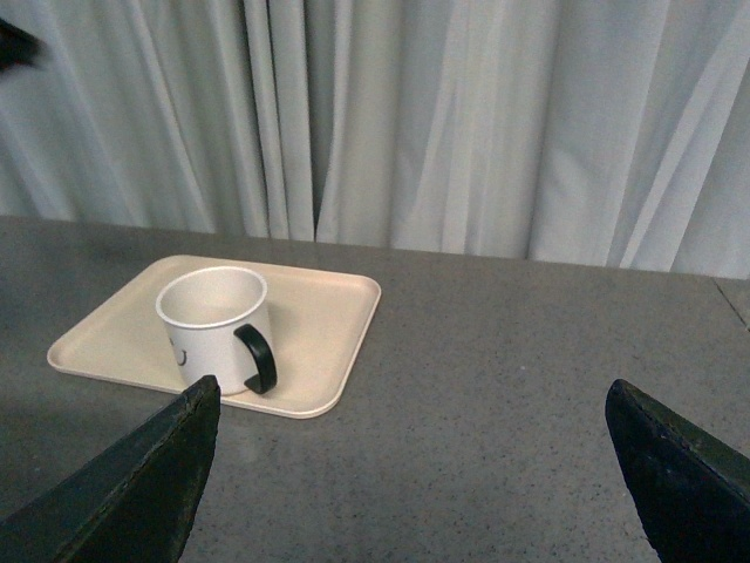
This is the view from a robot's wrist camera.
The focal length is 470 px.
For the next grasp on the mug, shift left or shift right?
The answer is left.
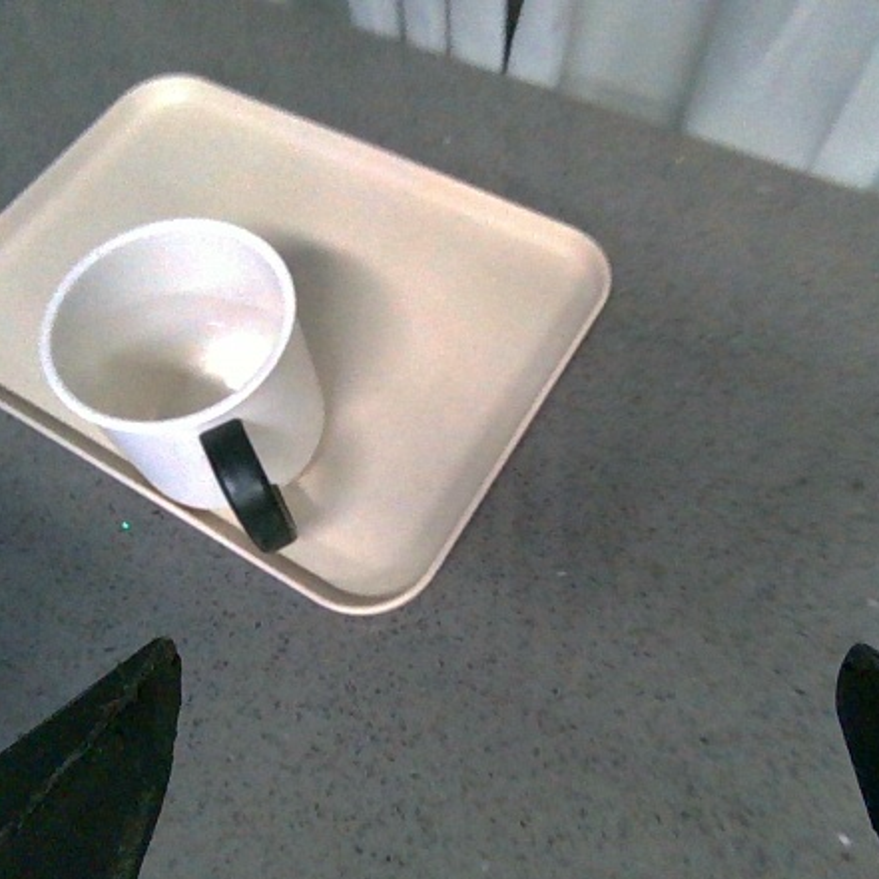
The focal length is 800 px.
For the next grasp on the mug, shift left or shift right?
The answer is left.
